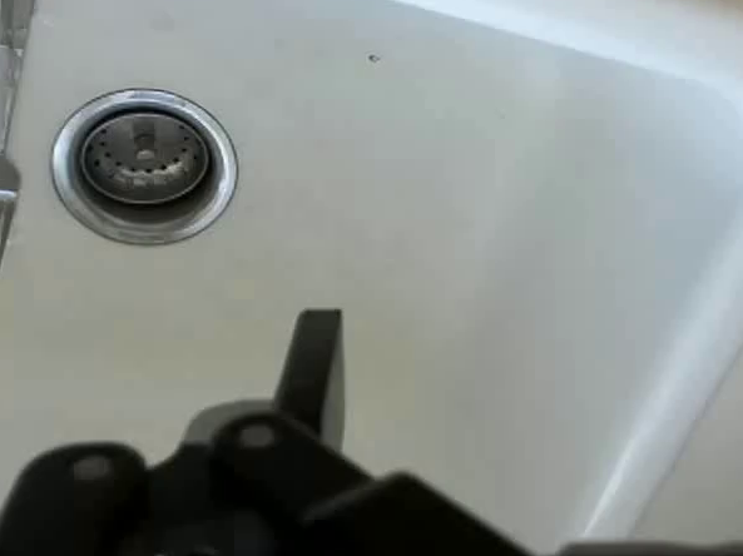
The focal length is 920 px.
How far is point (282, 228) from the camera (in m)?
0.631
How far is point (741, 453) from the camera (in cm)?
57.0
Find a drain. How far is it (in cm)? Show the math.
Location: (144, 155)
Edge pixels: (51, 166), (236, 166)
Span in the image = 236 - 51 = 185 px
Real span ≈ 11.3 cm
Depth = focal length * real span / span in the image = 920 * 11.3 / 185 = 56.2 cm
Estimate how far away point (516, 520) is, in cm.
64.3
